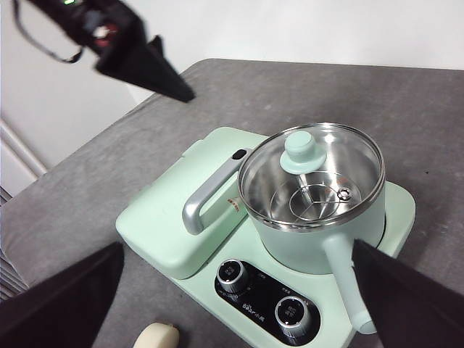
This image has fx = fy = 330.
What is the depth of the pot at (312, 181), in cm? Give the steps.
True size ≈ 16.7 cm
Edge pixels: (282, 263), (360, 131)
Apparent size = √((360 − 282)² + (263 − 131)²) = 153 px
Depth = focal length × true size ÷ apparent size = 330 × 16.7 ÷ 153 = 36.0 cm
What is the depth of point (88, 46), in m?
0.34
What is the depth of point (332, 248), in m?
0.31
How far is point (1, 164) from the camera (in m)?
1.35
